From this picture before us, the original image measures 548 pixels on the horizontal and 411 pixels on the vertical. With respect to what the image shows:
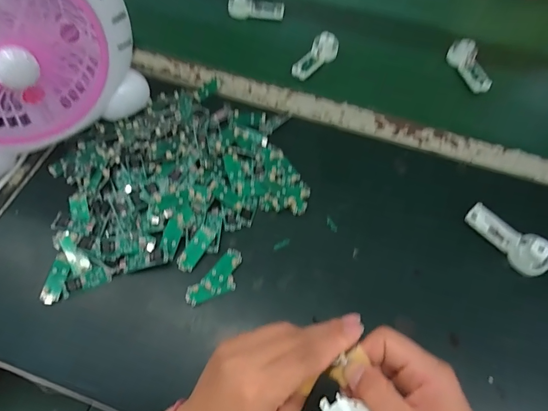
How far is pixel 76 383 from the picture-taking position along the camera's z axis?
0.355 m

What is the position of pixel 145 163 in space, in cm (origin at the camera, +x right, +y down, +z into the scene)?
(-15.3, -5.0, 43.5)

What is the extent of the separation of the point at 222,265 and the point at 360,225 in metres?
0.166

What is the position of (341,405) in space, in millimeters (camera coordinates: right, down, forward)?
(36, 107, 199)

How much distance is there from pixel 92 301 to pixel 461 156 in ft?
1.558

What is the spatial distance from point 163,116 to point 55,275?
228 mm

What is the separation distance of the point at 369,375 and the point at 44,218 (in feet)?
1.228

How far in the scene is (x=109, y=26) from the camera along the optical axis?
15.30 inches

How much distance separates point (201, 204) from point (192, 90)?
19.5 cm

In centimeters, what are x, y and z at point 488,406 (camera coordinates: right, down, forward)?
(20.0, 18.7, 35.2)

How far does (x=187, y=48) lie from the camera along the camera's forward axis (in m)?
1.103

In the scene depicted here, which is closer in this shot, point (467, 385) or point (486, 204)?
point (467, 385)

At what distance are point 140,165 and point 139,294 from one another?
5.91 inches

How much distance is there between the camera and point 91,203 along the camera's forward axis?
415 millimetres

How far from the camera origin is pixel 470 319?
0.392 meters

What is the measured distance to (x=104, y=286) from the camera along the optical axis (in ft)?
1.263

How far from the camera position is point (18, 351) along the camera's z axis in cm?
35.5

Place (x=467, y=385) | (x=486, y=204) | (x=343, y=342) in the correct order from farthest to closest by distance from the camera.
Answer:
(x=486, y=204)
(x=467, y=385)
(x=343, y=342)

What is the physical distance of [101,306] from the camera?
14.91 inches

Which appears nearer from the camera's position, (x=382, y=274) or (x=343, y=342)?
(x=343, y=342)

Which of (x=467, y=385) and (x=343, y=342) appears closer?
(x=343, y=342)

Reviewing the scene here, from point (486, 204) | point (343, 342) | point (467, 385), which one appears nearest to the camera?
point (343, 342)

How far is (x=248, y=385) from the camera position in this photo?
0.696 ft
